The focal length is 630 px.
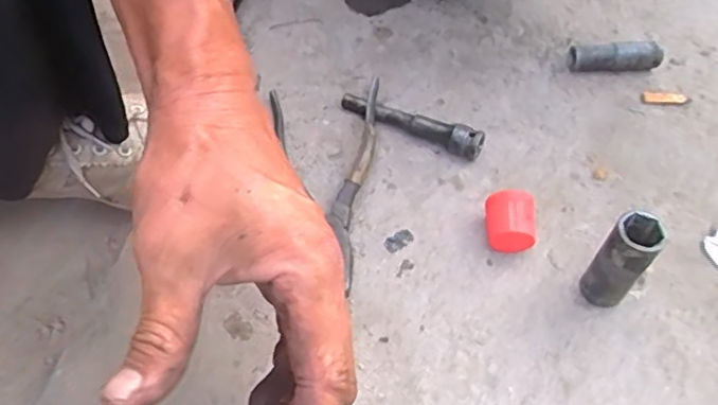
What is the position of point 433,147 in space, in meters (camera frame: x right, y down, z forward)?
(0.060, -0.044, 0.508)

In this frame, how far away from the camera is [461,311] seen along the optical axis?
433mm

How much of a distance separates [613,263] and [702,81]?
0.886ft

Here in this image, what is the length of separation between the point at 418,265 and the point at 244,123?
0.23 metres

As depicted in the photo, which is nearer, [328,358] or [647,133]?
[328,358]

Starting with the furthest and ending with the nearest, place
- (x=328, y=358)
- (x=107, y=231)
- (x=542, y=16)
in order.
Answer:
(x=542, y=16) > (x=107, y=231) > (x=328, y=358)

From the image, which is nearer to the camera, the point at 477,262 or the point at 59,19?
the point at 59,19

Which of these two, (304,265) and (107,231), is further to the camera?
(107,231)

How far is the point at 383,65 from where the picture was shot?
0.57 meters

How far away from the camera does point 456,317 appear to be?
43.0 cm

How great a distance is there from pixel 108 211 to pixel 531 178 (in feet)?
1.07

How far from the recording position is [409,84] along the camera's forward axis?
550mm

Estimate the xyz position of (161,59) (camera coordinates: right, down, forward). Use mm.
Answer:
(-79, -57, 254)

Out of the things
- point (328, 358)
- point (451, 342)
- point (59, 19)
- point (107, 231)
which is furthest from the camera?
point (107, 231)

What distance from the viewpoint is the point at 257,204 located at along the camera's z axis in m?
0.23

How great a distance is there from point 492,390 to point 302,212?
0.23 meters

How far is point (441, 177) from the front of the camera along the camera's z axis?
1.627ft

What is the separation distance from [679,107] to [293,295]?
449mm

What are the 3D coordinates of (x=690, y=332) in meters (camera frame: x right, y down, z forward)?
(0.224, 0.088, 0.426)

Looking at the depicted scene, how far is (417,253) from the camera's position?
0.46m

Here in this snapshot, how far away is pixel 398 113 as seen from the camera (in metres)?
0.52

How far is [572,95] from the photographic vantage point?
0.55m

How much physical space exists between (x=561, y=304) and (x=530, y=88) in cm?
20.5
